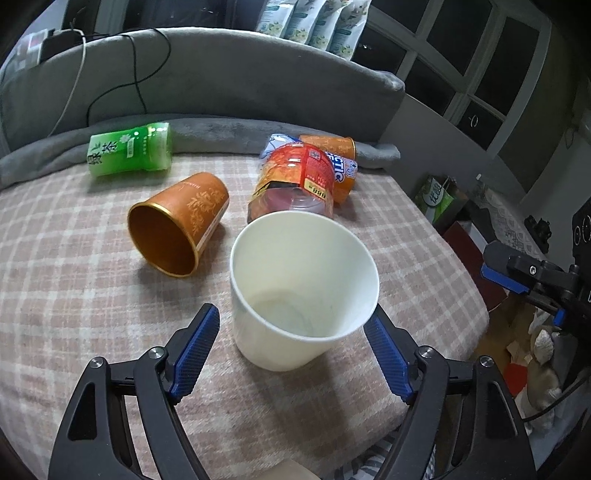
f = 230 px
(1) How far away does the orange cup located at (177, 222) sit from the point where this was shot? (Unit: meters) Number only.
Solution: 0.139
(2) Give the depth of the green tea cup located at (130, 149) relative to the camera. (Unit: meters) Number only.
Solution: 0.204
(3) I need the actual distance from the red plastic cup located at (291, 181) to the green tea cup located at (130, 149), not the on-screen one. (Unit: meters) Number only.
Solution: 0.203
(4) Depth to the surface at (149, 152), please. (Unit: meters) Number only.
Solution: 0.217
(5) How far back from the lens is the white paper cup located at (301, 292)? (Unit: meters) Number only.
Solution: 0.155
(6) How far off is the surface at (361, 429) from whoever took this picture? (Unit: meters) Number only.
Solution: 0.129
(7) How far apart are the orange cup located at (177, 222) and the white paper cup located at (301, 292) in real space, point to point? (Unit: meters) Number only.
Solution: 0.098
